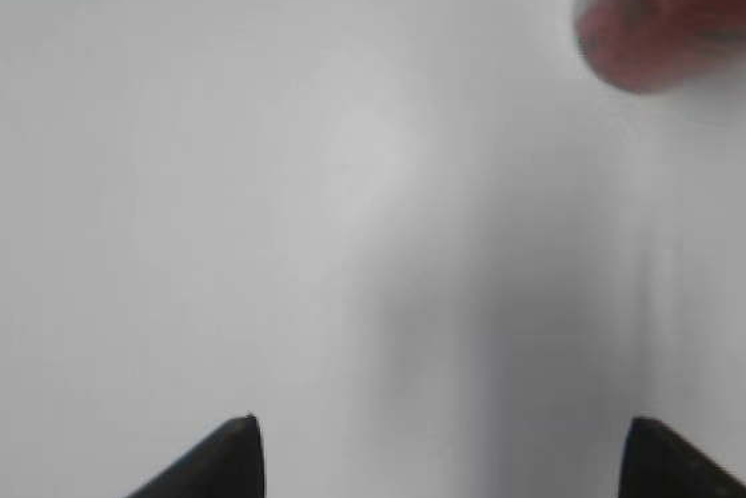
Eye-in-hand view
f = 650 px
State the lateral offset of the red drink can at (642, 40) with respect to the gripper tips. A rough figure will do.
right by 7 centimetres
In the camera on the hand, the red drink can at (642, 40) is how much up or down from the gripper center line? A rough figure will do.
up by 7 centimetres
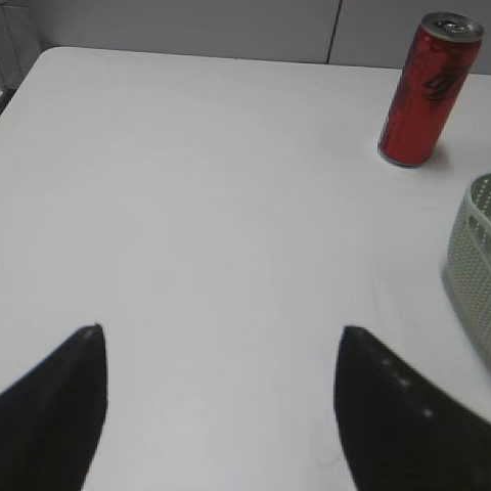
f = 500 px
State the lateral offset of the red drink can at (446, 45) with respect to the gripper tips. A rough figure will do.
right by 20 centimetres
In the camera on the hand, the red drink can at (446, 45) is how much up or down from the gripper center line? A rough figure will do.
up by 7 centimetres
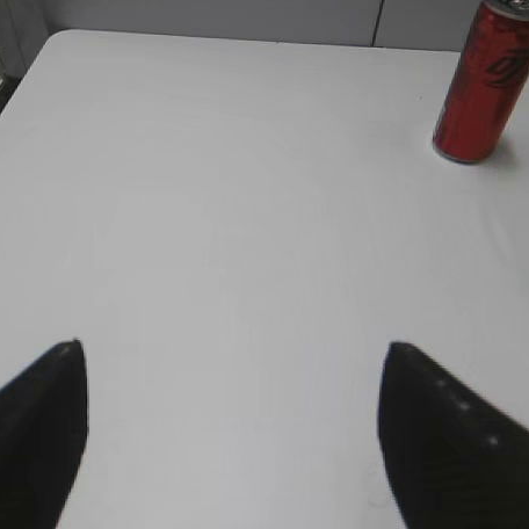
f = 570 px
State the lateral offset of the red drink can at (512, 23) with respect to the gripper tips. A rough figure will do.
right by 21 centimetres
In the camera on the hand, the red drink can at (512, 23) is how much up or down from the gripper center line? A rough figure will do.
up by 7 centimetres
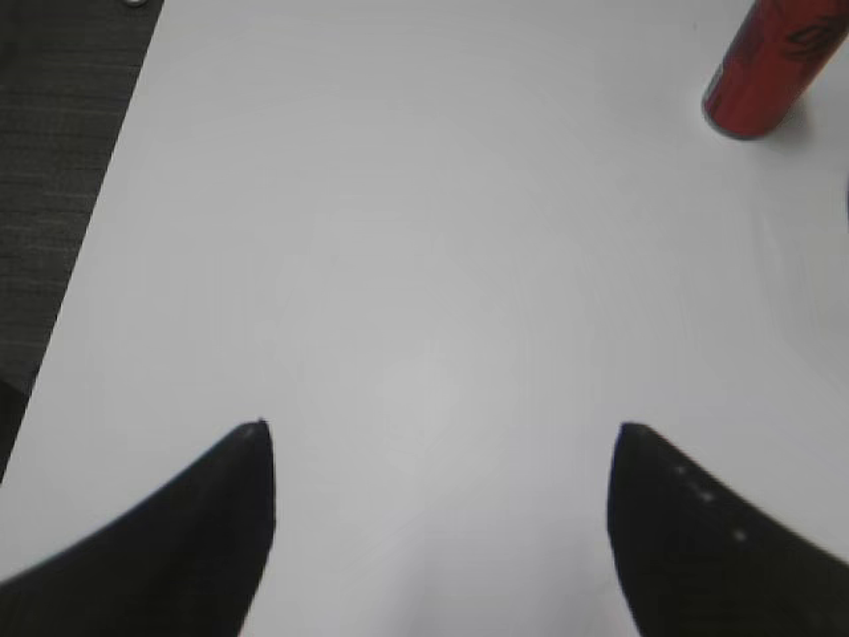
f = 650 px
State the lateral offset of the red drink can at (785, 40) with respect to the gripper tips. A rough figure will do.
right by 21 centimetres
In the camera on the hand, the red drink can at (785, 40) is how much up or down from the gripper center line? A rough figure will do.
up by 8 centimetres
